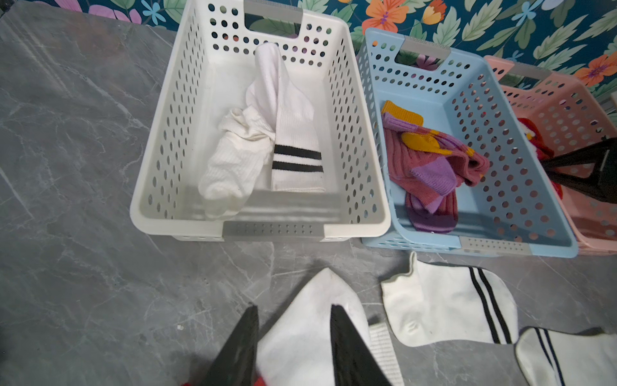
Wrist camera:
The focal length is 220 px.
1. is the robot's hand on the left or right of the white sock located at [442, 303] in this shot?
left
2. Would a person carrying the white basket located at [210, 68] over to the white sock have to move it toward the right or the left side of the photo?
right
3. To place the white basket located at [210, 68] at the white sock, would a person move it down or up in the picture?
down
